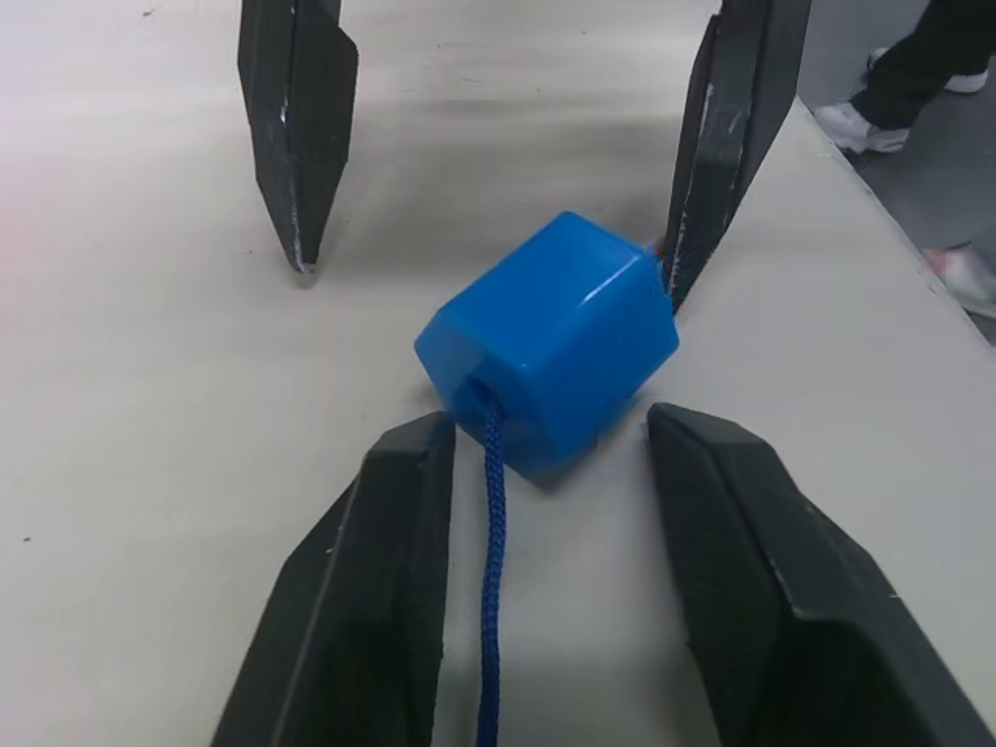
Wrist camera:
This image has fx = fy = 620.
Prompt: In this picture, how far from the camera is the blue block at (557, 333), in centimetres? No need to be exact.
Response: 8 centimetres

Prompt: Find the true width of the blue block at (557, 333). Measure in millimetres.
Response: 38 millimetres

